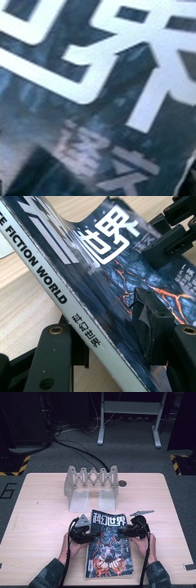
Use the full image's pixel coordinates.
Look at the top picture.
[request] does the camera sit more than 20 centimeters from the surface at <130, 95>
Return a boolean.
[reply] false
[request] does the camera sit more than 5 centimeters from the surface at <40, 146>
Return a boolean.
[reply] true
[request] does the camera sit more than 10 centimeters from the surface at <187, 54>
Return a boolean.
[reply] false
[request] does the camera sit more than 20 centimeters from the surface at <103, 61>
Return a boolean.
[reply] false
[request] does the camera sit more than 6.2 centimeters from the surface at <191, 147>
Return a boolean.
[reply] true
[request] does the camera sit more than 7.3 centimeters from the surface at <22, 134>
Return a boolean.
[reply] true
